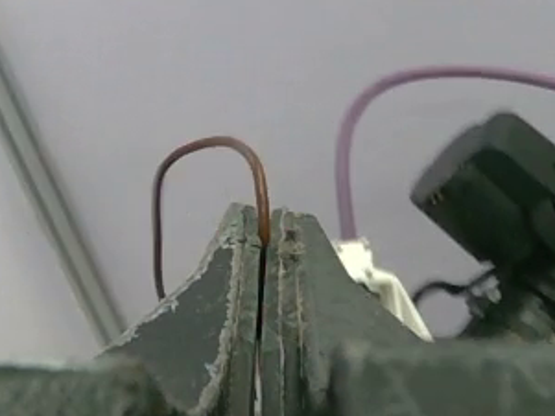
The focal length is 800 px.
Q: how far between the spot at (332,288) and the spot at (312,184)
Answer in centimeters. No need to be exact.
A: 68 cm
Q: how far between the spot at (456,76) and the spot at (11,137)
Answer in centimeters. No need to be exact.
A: 46 cm
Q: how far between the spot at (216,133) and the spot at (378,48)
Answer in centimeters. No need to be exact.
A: 19 cm
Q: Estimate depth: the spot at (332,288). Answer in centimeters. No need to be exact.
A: 10 cm
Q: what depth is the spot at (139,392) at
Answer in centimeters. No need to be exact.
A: 4 cm
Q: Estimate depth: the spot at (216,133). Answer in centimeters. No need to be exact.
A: 78 cm
